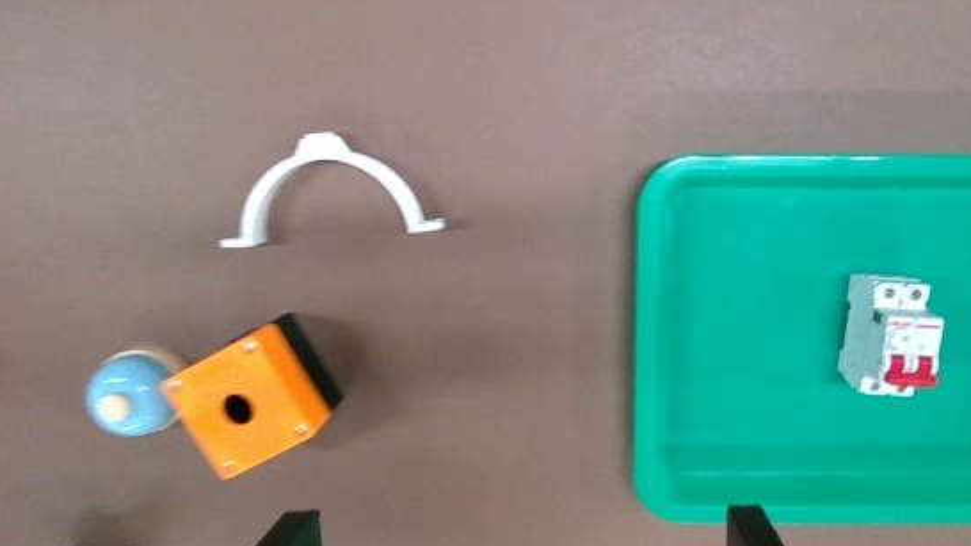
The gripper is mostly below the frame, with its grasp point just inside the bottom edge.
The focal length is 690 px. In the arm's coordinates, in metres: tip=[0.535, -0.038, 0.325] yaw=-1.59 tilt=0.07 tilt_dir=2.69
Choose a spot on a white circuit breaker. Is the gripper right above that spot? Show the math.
White circuit breaker: at (891, 345)
Going straight down, the gripper lands at: (563, 269)
Offset right in the picture ≈ 0.206 m
Offset up in the picture ≈ -0.039 m
Picture right, in the arm's axes = (cos(yaw), sin(yaw)) = (cos(-1.59), sin(-1.59)) = (-0.019, -1.000)
Picture up, in the arm's axes = (-sin(yaw), cos(yaw)) = (1.000, -0.019)
Move = offset right * picture right + offset up * picture up = 0.206 * (-0.019, -1.000) + (-0.039) * (1.000, -0.019) = (-0.043, -0.205) m
Goal = tip + move = (0.535, -0.038) + (-0.043, -0.205) = (0.492, -0.243) m
Distance to move = sqrt((-0.043)^2 + (-0.205)^2) = 0.209 m
Lined up (within 0.02 m)? 0.209 >= 0.02, so no
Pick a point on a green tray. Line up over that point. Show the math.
Green tray: at (753, 244)
Going straight down, the gripper lands at: (563, 269)
Offset right in the picture ≈ 0.133 m
Offset up in the picture ≈ 0.017 m
Picture right, in the arm's axes = (cos(yaw), sin(yaw)) = (cos(-1.59), sin(-1.59)) = (-0.019, -1.000)
Picture up, in the arm's axes = (-sin(yaw), cos(yaw)) = (1.000, -0.019)
Move = offset right * picture right + offset up * picture up = 0.133 * (-0.019, -1.000) + 0.017 * (1.000, -0.019) = (0.014, -0.133) m
Goal = tip + move = (0.535, -0.038) + (0.014, -0.133) = (0.549, -0.171) m
Distance to move = sqrt(0.014^2 + (-0.133)^2) = 0.134 m
Lined up before the move (within 0.02 m)? 0.134 >= 0.02, so no
